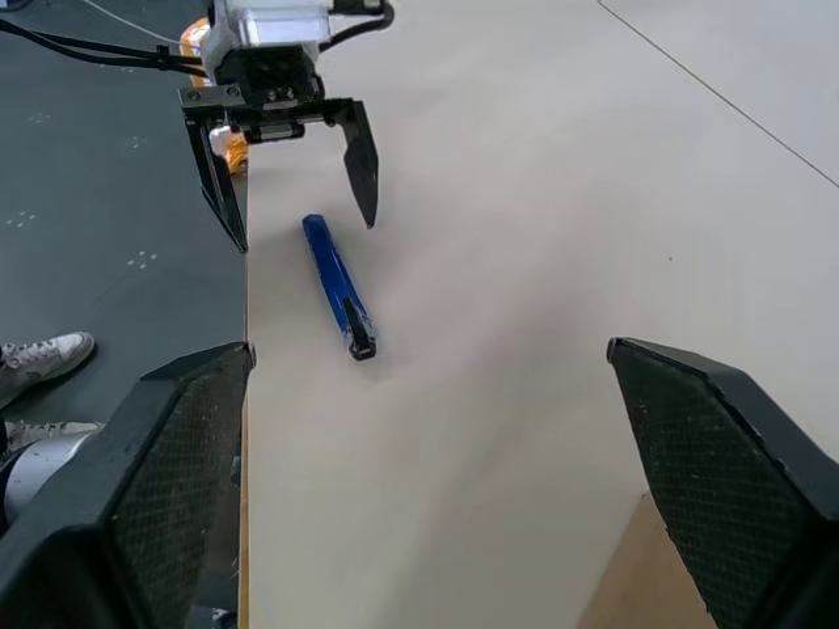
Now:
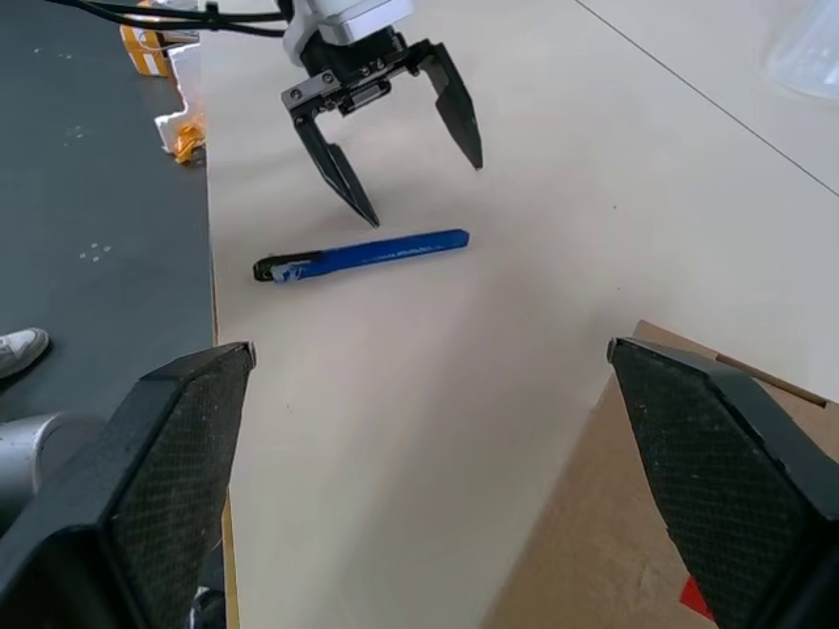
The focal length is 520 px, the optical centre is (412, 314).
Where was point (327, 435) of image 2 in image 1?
[350, 496]
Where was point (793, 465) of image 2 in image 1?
on the gripper
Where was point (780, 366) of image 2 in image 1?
out of view
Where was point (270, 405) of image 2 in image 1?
[293, 458]
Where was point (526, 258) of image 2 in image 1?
[570, 308]
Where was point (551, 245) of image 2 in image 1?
[598, 295]
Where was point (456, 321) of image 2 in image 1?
[493, 375]
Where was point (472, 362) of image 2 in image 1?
[508, 422]
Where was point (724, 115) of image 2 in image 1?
[792, 155]
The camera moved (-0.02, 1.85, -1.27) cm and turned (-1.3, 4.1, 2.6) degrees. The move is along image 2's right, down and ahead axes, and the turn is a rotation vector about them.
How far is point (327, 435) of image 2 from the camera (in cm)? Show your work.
Match in image 1: (350, 496)
Lens distortion: small
Without the rotation = (350, 496) rotated by (1.3, -4.1, -2.6) degrees = (321, 488)
Parallax in y = 488 - 435 = 53 px
Pixels from centre = 488 - 314 = 174 px
Depth = (focal length · move down - pixels from centre · move ahead) / parallax = (520 · 1.85 - 174 · (-1.27)) / 53 = (962 - (-220.98)) / 53 = 1182.98 / 53 = 22.3 cm
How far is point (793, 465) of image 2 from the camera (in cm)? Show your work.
Match in image 1: it moves with the camera, so can't triangulate
Depth by eye ≈ 6.0 cm
